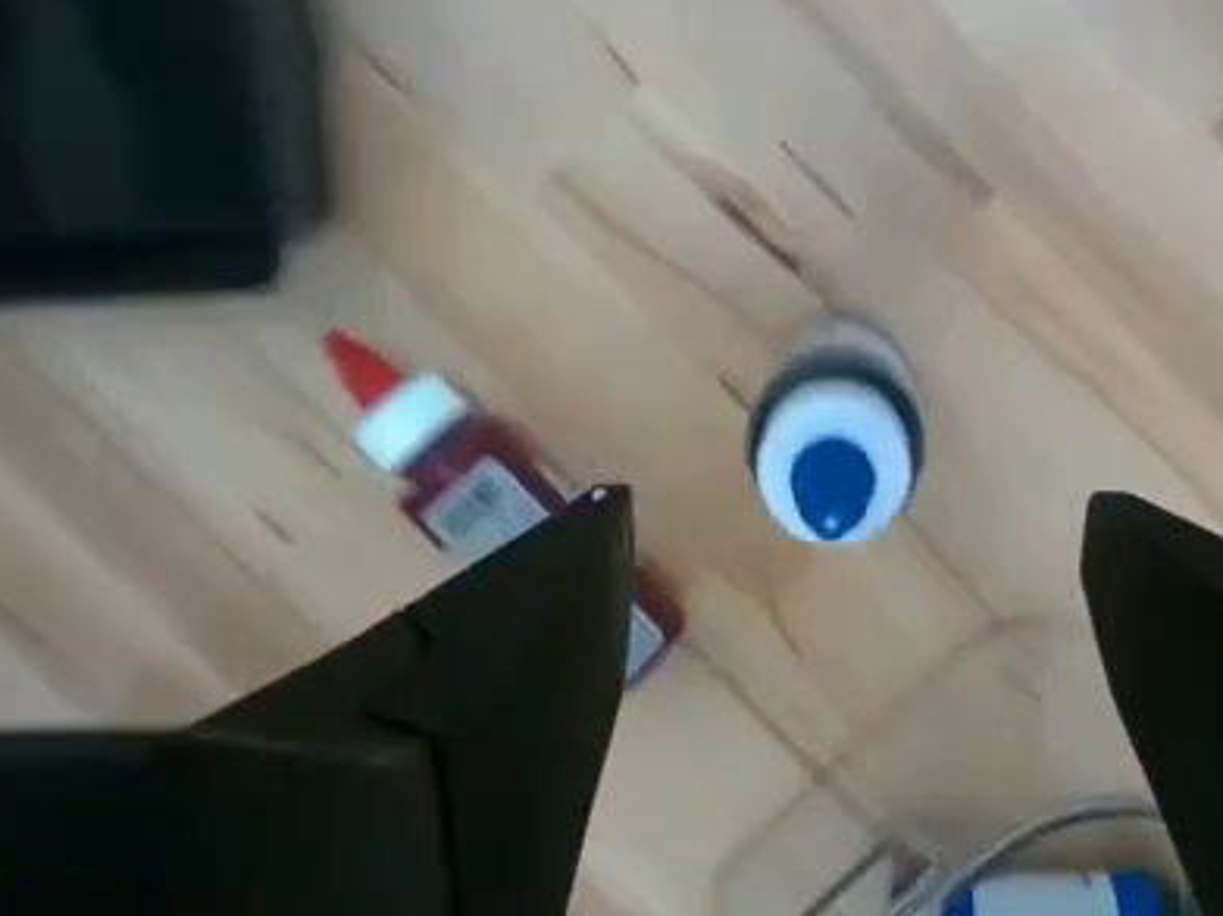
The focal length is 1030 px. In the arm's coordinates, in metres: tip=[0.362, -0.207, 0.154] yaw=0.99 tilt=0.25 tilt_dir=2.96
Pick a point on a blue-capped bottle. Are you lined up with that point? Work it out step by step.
Blue-capped bottle: at (839, 432)
Going straight down, the gripper lands at: (864, 414)
Offset right in the image ≈ -0.004 m
Offset up in the image ≈ -0.003 m
Image right, in the arm's axes = (cos(yaw), sin(yaw)) = (cos(0.99), sin(0.99)) = (0.549, 0.836)
Image up, in the arm's axes = (-sin(yaw), cos(yaw)) = (-0.836, 0.549)
Move = offset right × image right + offset up × image up = -0.004 × (0.549, 0.836) + (-0.003) × (-0.836, 0.549) = (0.000, -0.005) m
Goal = tip + move = (0.362, -0.207) + (0.000, -0.005) = (0.362, -0.212) m
Distance to move = √(0.000² + (-0.005)²) = 0.005 m
Lined up (within 0.02 m)? 0.005 < 0.02, so yes
